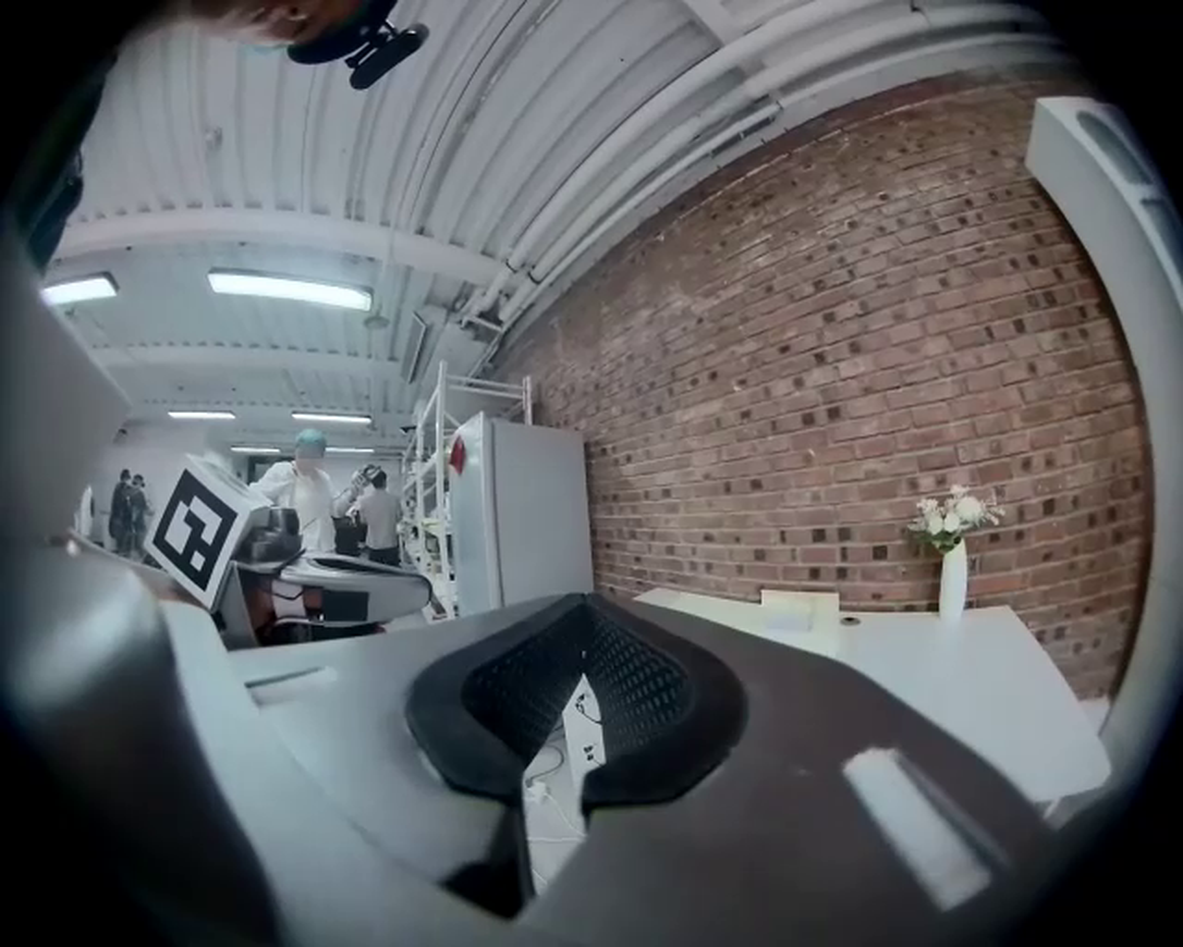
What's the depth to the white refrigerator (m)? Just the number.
1.108
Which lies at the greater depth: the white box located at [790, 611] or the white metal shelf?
white metal shelf
